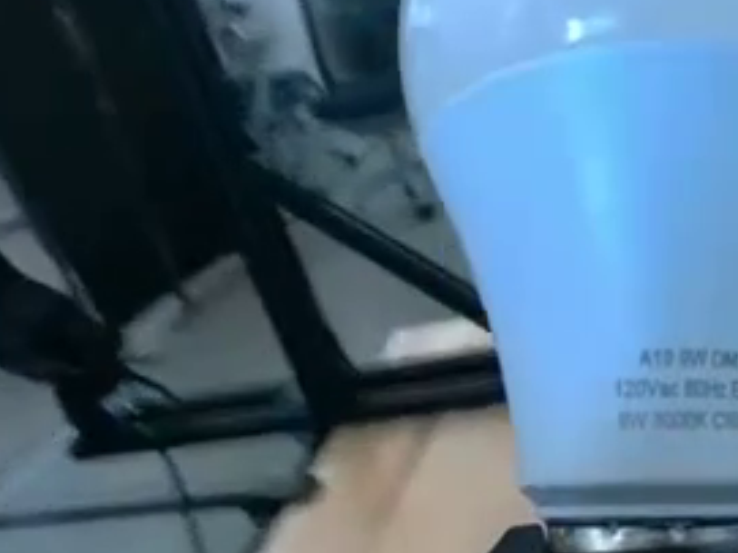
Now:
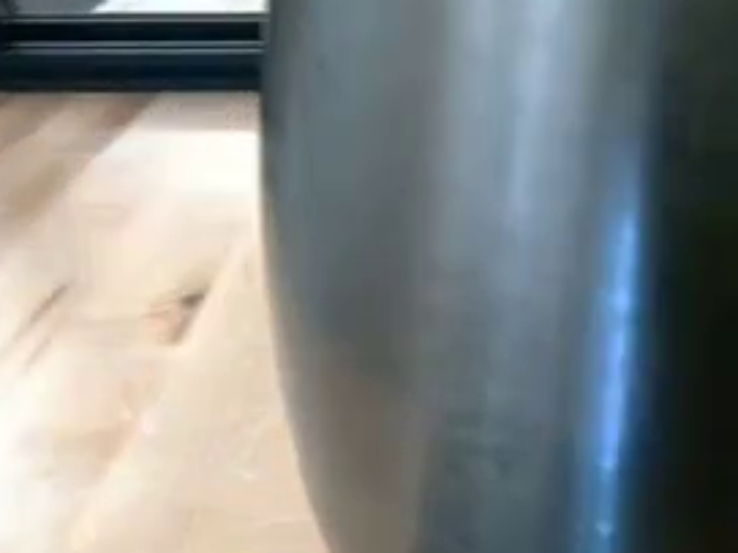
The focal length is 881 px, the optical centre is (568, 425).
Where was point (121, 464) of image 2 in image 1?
out of view
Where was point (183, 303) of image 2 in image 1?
out of view
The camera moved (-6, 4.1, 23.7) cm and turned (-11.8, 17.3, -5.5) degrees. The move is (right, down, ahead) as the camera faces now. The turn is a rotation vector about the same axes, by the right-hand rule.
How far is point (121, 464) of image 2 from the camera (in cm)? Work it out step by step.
Match in image 1: out of view, so can't triangulate
Depth: about 20.2 cm
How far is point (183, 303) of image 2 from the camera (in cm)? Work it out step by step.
Match in image 1: out of view, so can't triangulate
Depth: about 24.6 cm
